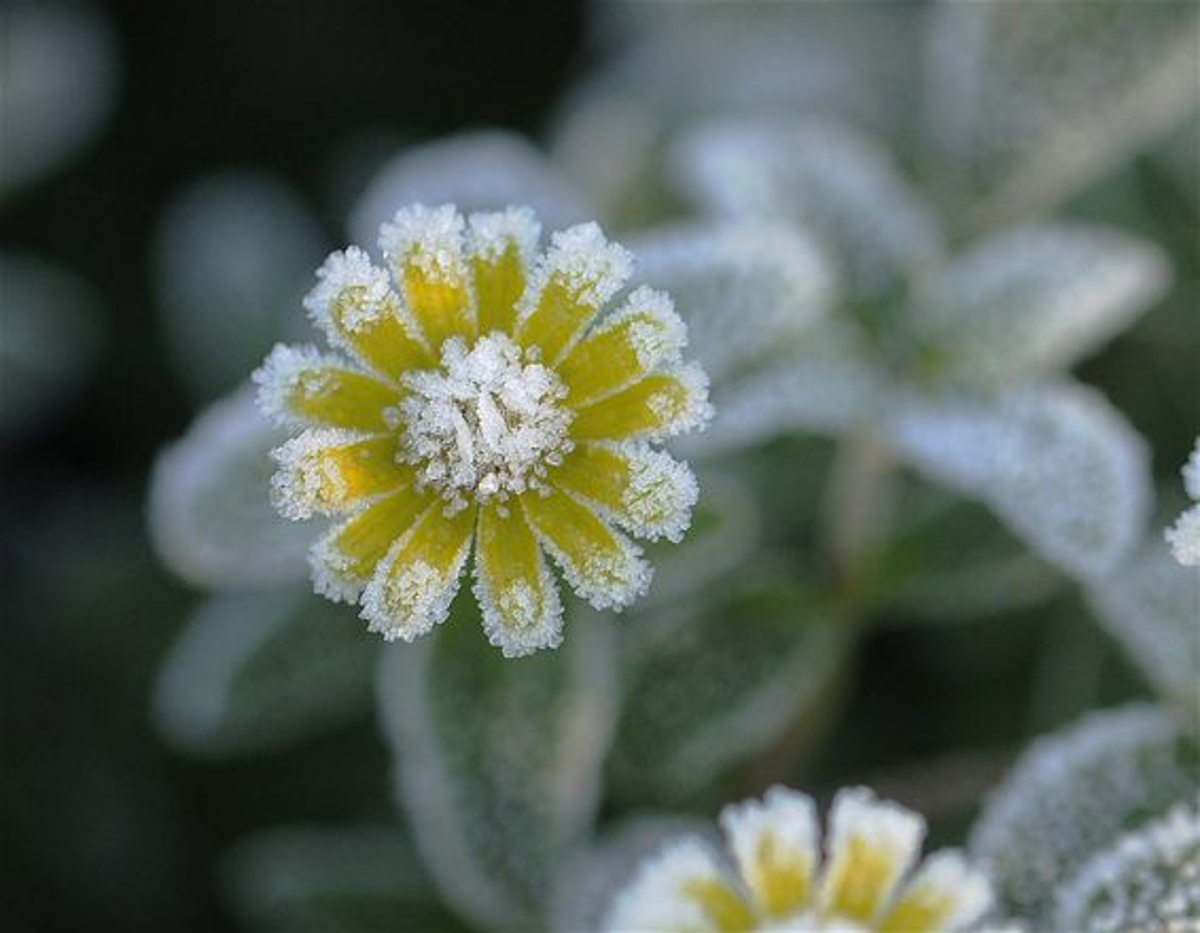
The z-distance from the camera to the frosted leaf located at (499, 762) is 193 mm.
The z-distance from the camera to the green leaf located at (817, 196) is 212 mm.
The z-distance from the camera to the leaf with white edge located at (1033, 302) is 202 mm.
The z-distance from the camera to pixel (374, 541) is 155 mm.
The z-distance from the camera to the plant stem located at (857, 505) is 209 mm.
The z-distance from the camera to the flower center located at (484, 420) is 152 mm.
